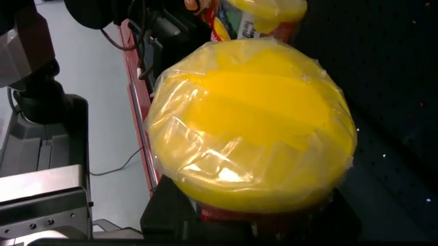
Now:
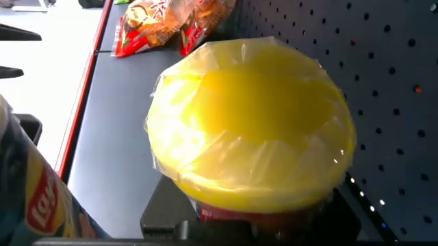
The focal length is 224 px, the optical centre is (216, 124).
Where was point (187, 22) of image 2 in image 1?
[209, 6]
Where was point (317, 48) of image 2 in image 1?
[323, 16]
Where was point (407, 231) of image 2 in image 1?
[387, 111]
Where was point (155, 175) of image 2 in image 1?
hidden
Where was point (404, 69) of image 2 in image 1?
[381, 20]
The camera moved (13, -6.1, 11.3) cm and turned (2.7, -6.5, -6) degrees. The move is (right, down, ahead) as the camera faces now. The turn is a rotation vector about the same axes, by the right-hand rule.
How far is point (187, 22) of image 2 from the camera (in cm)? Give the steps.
Match in image 1: (209, 6)
Lens distortion: small
Corrected for the turn = (209, 6) rotated by (-2.7, 6.5, 6) degrees = (246, 20)
Parallax in x = 246 - 187 = 59 px
Pixels from centre = 246 - 216 = 30 px
Depth = (focal length * move right - pixels from centre * move ahead) / parallax = (224 * 13 - 30 * 11.3) / 59 = (2912 - 339) / 59 = 2573 / 59 = 43.6 cm
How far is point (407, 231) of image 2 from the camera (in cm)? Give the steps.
Match in image 1: (387, 111)
Lens distortion: small
Corrected for the turn = (387, 111) rotated by (-2.7, 6.5, 6) degrees = (431, 142)
Parallax in y = 142 - 231 = -89 px
Pixels from centre = 142 - 124 = 18 px
Depth = (focal length * move down - pixels from centre * move ahead) / parallax = (224 * (-6.1) - 18 * 11.3) / (-89) = (-1366.4 - 203.4) / (-89) = -1569.8 / (-89) = 17.6 cm
